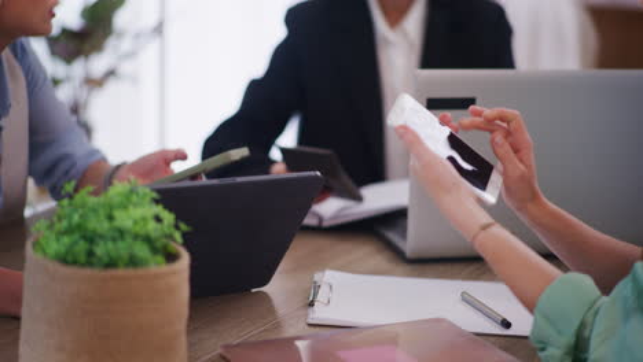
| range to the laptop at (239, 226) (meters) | 1.18 |
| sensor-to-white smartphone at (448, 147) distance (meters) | 1.20 |
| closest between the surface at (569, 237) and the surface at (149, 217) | surface at (149, 217) |
